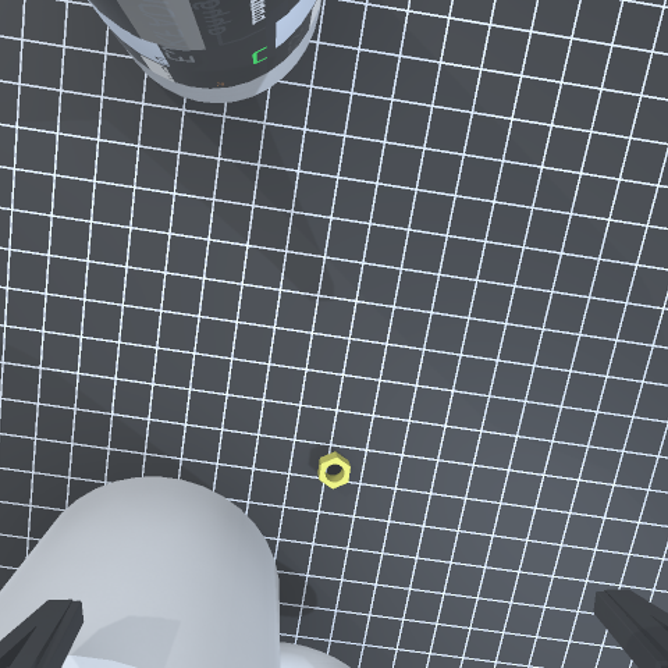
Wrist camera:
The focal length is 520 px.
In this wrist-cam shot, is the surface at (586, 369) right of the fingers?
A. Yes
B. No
A. Yes

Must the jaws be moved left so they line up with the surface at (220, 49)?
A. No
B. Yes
B. Yes

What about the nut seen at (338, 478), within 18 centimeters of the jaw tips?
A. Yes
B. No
A. Yes

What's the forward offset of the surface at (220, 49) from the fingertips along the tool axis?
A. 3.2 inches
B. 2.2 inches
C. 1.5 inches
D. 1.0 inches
C. 1.5 inches

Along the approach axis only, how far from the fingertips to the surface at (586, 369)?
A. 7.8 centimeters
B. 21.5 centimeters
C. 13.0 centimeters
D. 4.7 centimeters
A. 7.8 centimeters

